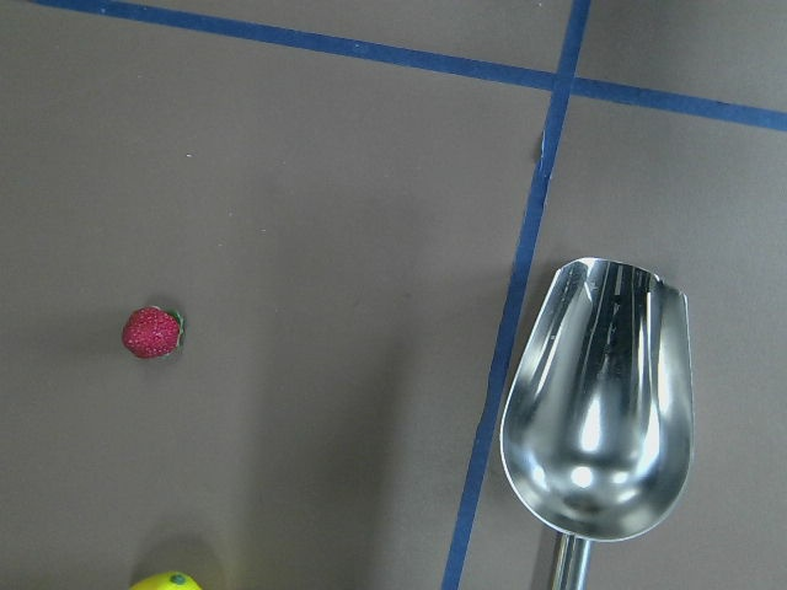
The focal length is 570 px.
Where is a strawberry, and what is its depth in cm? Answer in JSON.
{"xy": [153, 332], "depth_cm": 33.5}
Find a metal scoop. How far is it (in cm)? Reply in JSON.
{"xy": [595, 419], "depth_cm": 31.0}
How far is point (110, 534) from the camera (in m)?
0.370
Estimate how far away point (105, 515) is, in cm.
37.0
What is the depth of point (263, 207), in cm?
34.8
